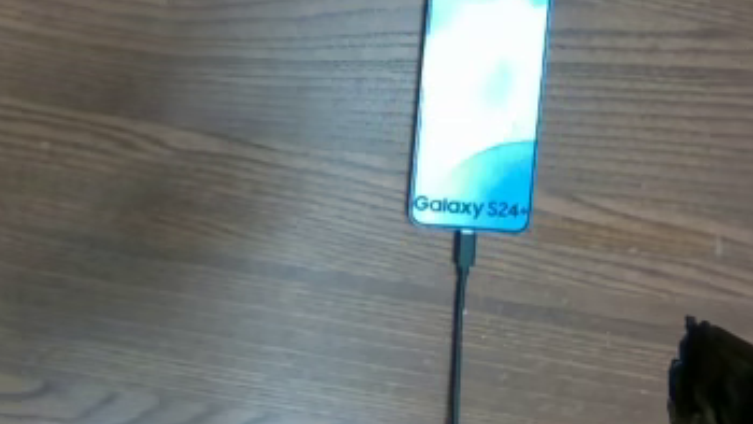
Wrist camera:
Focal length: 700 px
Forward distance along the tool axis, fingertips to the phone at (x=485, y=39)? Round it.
33cm
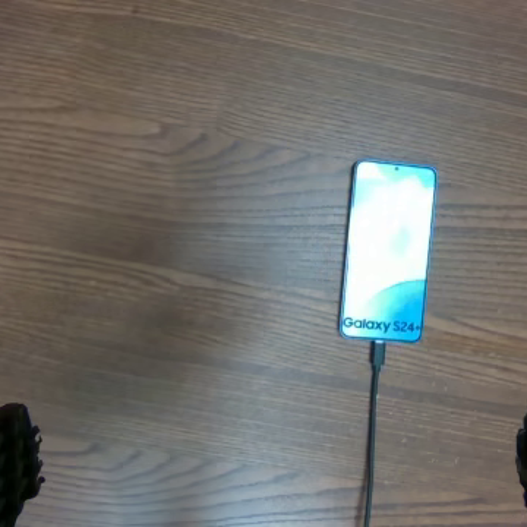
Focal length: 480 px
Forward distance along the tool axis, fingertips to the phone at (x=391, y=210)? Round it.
33cm
